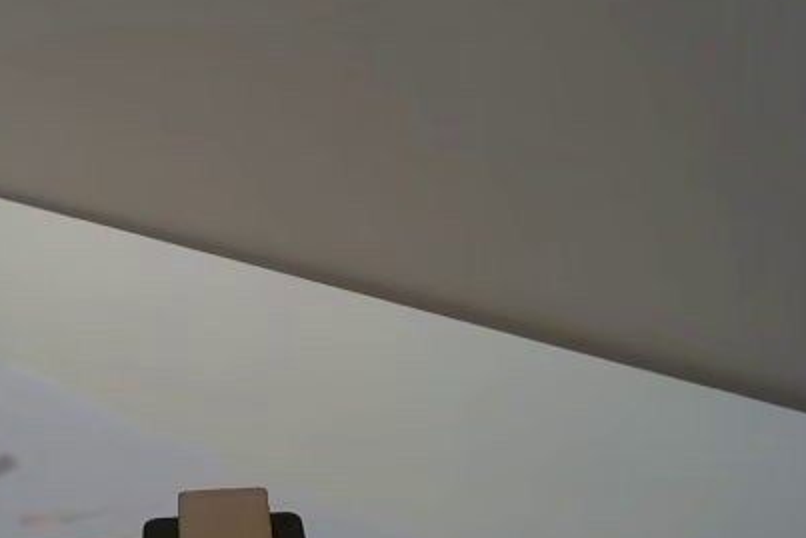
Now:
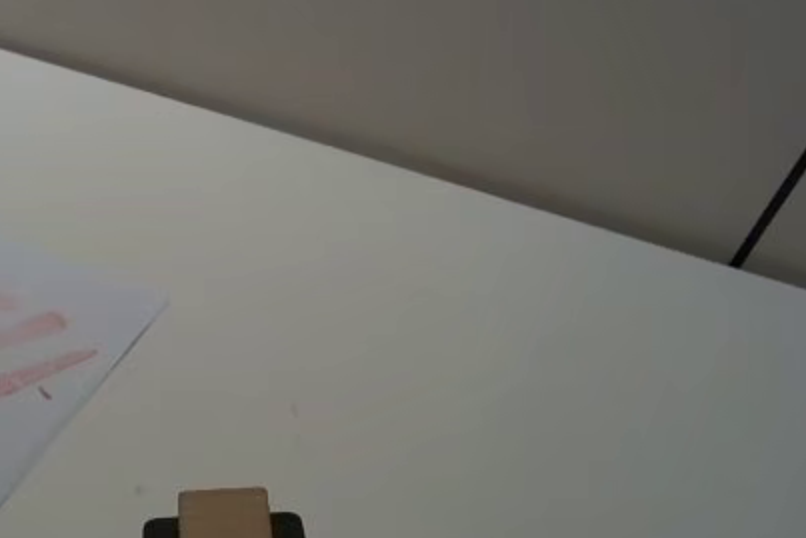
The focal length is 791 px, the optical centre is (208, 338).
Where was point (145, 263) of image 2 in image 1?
[391, 494]
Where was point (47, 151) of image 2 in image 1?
[270, 364]
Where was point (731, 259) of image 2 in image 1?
out of view
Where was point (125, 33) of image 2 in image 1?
[330, 228]
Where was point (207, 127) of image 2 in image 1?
[426, 323]
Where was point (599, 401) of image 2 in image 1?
out of view
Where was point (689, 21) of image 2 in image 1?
out of view
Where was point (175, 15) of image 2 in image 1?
[384, 213]
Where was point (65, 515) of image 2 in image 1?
out of view
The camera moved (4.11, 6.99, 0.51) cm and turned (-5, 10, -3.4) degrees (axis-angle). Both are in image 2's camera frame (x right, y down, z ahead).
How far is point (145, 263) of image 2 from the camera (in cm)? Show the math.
In image 1: (391, 494)
Lens distortion: small
With the camera's turn undone = (391, 494) rotated by (5, -10, 3.4) degrees = (241, 427)
Disparity in y = 427 − 263 = 164 px
Pixels from centre = 427 − 338 = 89 px
Depth = (focal length × move down − pixels from centre × move ahead) / disparity = (791 × 6.99 − 89 × 0.51) / 164 = (5529.09 − 45.39) / 164 = 5483.7 / 164 = 33.4 cm
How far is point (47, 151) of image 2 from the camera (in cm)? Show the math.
In image 1: (270, 364)
Lens distortion: small
With the camera's turn undone = (270, 364) rotated by (5, -10, 3.4) degrees = (132, 294)
Disparity in y = 294 − 151 = 143 px
Pixels from centre = 294 − 338 = -44 px
Depth = (focal length × move down − pixels from centre × move ahead) / disparity = (791 × 6.99 − (-44) × 0.51) / 143 = (5529.09 − (-22.44)) / 143 = 5551.53 / 143 = 38.8 cm
